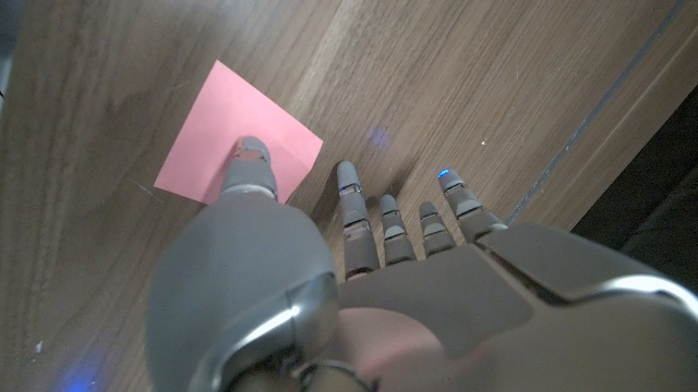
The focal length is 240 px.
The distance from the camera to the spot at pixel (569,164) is 36 centimetres.
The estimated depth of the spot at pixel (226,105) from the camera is 14 centimetres.
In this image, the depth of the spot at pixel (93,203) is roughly 14 centimetres.
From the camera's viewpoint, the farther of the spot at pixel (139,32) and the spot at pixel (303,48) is the spot at pixel (303,48).
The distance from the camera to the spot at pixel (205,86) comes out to 13 centimetres.
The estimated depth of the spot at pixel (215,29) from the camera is 13 centimetres.
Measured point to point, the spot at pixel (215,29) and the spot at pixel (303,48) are 5 centimetres apart.
